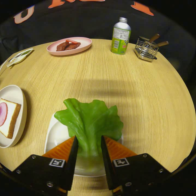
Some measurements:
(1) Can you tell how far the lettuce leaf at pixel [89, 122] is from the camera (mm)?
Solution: 143
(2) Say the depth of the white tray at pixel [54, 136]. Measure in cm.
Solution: 13.9
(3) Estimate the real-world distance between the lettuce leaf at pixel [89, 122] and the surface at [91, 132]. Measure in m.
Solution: 0.020
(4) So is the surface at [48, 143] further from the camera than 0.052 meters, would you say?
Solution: Yes
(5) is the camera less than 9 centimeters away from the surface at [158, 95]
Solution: No
